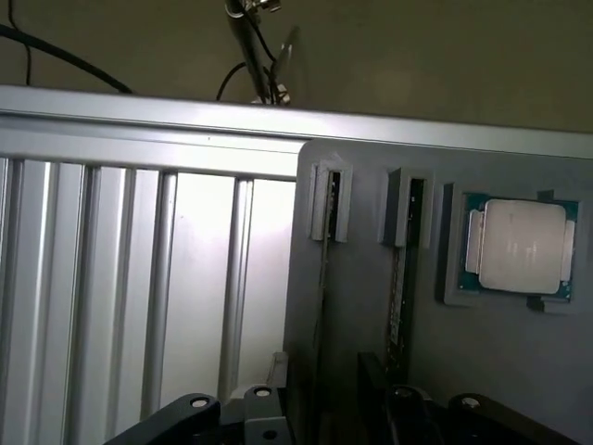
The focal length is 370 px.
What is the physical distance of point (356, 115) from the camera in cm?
18.9

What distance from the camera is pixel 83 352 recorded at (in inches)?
7.60

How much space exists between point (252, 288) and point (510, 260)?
0.125 metres

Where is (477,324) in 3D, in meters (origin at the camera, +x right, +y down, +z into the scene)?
(0.089, 0.048, 0.177)

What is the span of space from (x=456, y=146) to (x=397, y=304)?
0.283ft

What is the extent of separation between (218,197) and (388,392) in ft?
0.426

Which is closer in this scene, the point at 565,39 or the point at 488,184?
the point at 488,184

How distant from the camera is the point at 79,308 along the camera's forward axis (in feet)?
0.636

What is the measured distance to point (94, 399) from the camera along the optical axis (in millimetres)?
193

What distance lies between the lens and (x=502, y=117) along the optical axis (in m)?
1.043

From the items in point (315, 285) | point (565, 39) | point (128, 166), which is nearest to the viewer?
point (315, 285)

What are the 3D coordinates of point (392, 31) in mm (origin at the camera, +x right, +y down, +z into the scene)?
(280, -568, 1049)

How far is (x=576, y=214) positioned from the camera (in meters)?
0.168

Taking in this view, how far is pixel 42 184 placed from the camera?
0.193 meters

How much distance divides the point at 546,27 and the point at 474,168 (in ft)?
3.961

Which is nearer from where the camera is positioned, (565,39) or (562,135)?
(562,135)

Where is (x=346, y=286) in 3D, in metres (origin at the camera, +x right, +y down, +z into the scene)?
(0.024, 0.029, 0.177)

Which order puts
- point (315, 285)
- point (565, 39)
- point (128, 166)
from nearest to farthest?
point (315, 285) → point (128, 166) → point (565, 39)

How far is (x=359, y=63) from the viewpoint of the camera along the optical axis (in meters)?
1.048

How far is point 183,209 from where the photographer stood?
0.635ft

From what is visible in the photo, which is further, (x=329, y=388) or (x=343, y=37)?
(x=343, y=37)

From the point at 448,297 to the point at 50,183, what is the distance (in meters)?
0.212

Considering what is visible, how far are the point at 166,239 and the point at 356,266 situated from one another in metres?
0.101
